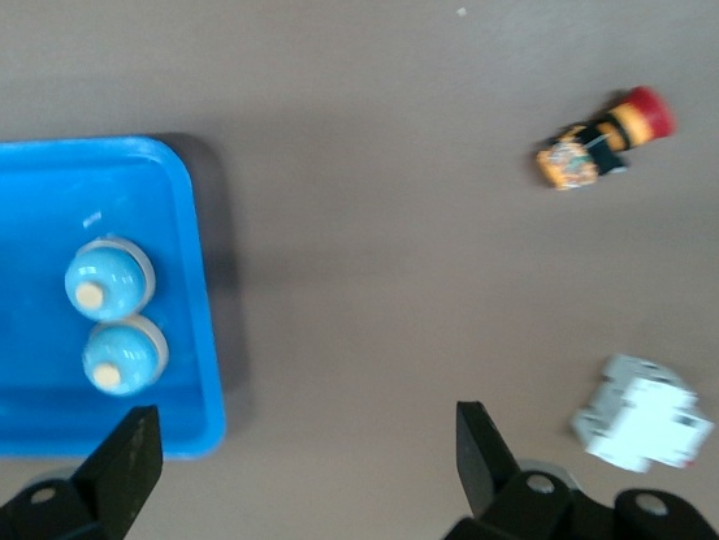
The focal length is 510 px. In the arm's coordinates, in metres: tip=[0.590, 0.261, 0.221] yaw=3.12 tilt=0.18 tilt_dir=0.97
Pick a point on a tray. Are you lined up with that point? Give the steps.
Tray: at (13, 393)
Going straight down, the gripper lands at: (353, 228)
Gap right in the picture ~ -0.305 m
Gap up in the picture ~ -0.155 m
Picture right, in the arm's axes = (cos(yaw), sin(yaw)) = (cos(3.12), sin(3.12)) = (-1.000, 0.022)
Picture up, in the arm's axes = (-sin(yaw), cos(yaw)) = (-0.022, -1.000)
Move = gap right * picture right + gap up * picture up = -0.305 * (-1.000, 0.022) + (-0.155) * (-0.022, -1.000) = (0.308, 0.148) m
Target = tip + move = (0.590, 0.261) + (0.308, 0.148) = (0.898, 0.409) m
Distance to move = sqrt(0.308**2 + 0.148**2) = 0.342 m
Lined up (within 0.02 m)? 0.342 >= 0.02, so no
